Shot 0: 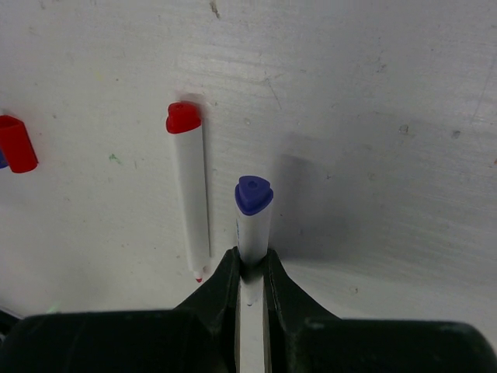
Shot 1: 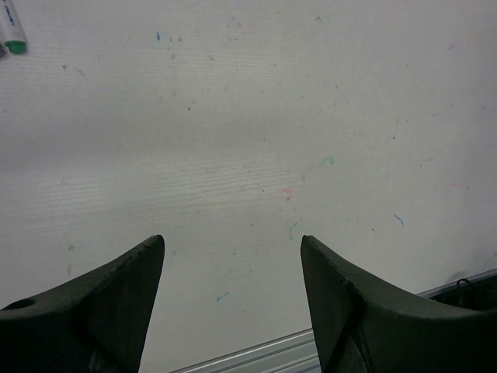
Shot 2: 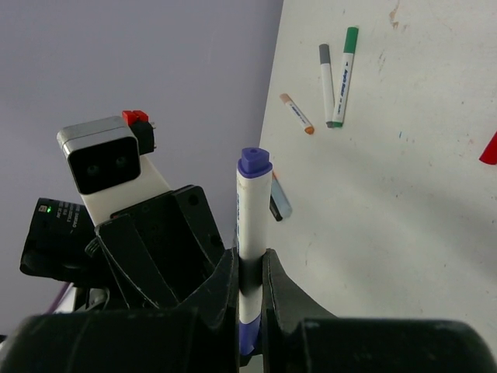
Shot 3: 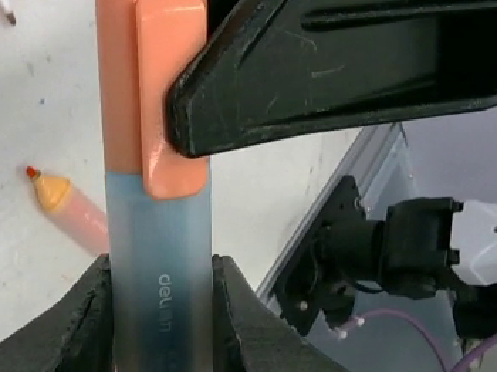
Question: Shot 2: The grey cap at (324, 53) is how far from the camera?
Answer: 0.429m.

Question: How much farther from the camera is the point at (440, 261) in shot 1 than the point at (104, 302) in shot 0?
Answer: 0.187m.

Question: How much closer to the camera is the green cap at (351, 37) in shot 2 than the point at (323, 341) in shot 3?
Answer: 0.223m.

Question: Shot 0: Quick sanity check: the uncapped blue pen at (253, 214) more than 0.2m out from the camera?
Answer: No.

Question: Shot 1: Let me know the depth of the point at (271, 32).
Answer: 0.288m.

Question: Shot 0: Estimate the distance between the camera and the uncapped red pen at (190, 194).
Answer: 0.128m.

